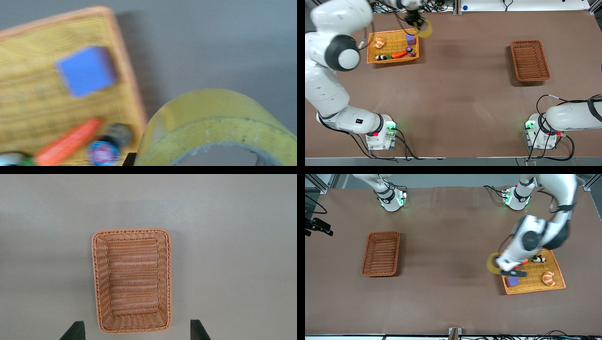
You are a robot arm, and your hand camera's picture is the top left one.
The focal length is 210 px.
Tell me the distance between the camera and the orange toy carrot at (68, 143). [centimeters] Just the number. 37.0
